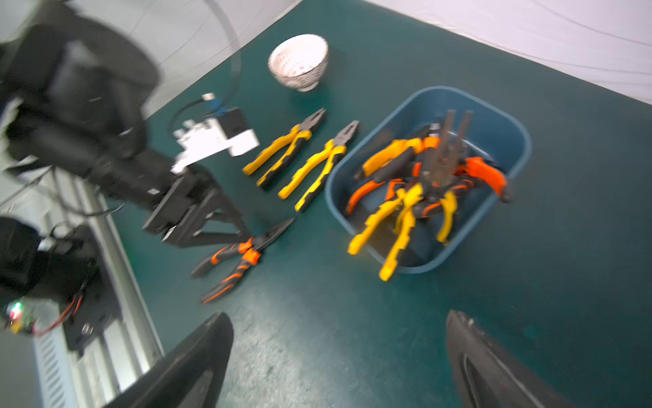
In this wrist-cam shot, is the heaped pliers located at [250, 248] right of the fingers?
no

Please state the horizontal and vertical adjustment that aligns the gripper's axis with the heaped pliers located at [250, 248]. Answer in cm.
It's 12.5 cm to the left and 12.4 cm down in the gripper's frame.

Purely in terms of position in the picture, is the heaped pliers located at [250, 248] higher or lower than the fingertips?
The heaped pliers located at [250, 248] is higher in the picture.

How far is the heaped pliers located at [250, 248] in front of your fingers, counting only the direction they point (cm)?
That'd be 20.8 cm.

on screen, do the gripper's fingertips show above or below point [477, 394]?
The gripper's fingertips appear above point [477, 394] in the image.

